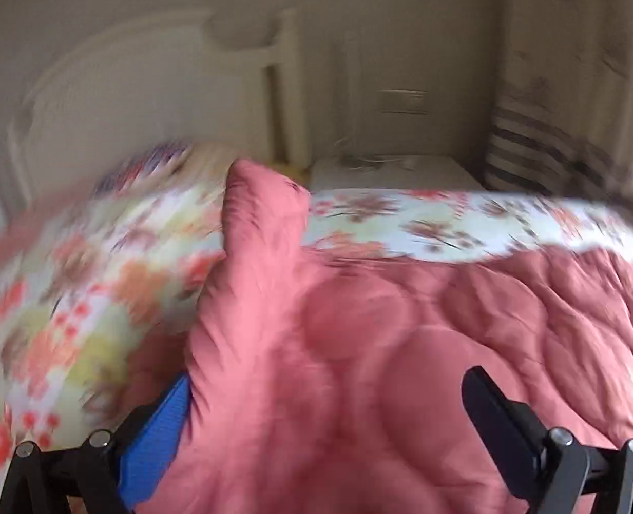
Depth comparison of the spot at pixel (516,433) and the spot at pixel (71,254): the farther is the spot at pixel (71,254).
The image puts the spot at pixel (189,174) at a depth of 0.860 m.
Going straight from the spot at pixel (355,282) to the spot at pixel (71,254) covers 0.351 m.
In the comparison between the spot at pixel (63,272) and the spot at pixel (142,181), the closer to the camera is the spot at pixel (63,272).
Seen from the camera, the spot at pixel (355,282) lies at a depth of 0.228 m.
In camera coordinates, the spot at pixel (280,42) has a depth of 0.861 m.
